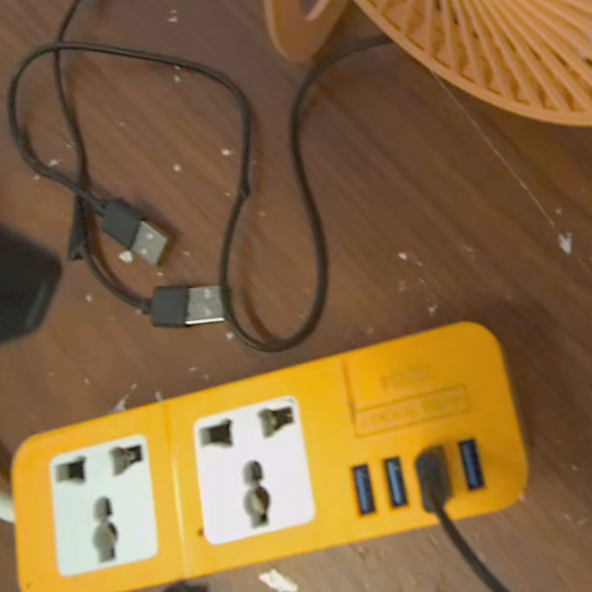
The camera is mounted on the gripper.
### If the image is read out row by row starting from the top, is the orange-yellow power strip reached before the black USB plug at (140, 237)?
No.

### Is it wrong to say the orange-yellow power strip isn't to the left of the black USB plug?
No.

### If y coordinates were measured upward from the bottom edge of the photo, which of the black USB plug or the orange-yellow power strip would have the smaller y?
The orange-yellow power strip.

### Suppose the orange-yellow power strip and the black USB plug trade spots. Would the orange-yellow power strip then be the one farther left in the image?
Yes.

